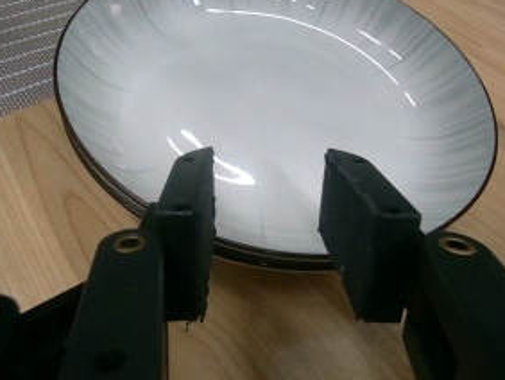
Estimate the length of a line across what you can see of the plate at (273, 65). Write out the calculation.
Real span ≈ 16.6 cm
Edges: (59, 48), (488, 177)
Apparent span = √((488 − 59)² + (177 − 48)²) = 448 px
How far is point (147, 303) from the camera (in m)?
0.056
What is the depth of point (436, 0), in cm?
30.9
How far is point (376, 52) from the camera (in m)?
0.207
